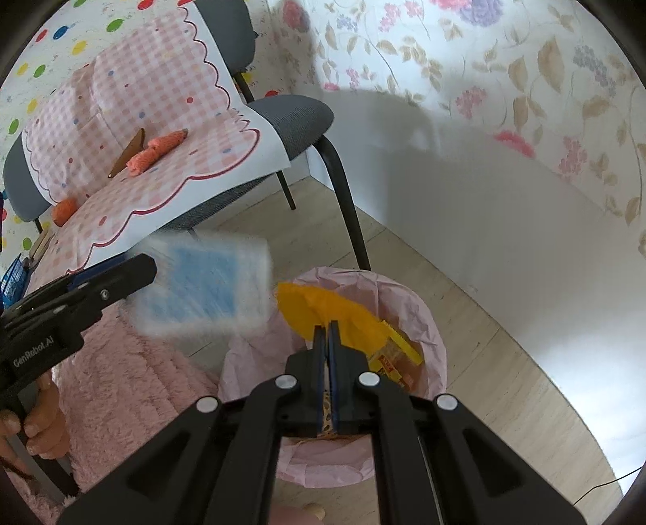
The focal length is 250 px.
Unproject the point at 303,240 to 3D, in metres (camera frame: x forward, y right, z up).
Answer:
(0.806, -0.059, 0.107)

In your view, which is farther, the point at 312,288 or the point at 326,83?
the point at 326,83

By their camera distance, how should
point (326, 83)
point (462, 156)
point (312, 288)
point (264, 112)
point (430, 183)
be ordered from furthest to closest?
1. point (326, 83)
2. point (430, 183)
3. point (462, 156)
4. point (264, 112)
5. point (312, 288)

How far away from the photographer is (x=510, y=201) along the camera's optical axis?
0.335m

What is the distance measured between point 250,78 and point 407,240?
74.8 centimetres

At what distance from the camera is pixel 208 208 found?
0.226 metres

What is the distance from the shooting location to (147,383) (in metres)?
0.181

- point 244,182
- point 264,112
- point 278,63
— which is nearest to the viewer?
point 244,182

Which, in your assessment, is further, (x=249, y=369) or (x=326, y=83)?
(x=326, y=83)

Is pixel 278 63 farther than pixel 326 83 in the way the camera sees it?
Yes

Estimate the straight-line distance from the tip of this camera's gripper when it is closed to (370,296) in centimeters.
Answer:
21.3

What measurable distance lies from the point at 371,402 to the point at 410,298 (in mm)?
253

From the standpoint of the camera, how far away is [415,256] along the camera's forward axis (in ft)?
2.269

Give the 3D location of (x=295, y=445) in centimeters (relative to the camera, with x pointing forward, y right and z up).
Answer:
(26.6, -3.4, -22.3)

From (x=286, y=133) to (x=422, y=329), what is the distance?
27.5 cm

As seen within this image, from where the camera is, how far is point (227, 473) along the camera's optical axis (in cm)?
3.9

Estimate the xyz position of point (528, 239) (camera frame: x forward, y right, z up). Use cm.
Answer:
(33.4, 37.4, 6.0)

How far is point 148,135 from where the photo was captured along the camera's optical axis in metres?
0.406

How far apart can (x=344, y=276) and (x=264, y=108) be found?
289 millimetres

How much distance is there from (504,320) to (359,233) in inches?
17.77

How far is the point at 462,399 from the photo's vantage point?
44.7 cm

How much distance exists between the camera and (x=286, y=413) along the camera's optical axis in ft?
0.221

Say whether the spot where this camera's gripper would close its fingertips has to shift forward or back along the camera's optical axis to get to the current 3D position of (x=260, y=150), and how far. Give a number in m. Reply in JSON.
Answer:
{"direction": "forward", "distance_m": 0.097}

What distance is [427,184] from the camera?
0.504m

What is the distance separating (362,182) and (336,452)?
0.706 m

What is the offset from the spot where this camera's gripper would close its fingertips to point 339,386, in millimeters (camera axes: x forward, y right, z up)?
(-51, 5, -2)

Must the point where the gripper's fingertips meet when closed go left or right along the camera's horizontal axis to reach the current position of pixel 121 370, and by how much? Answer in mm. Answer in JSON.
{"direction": "left", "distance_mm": 187}
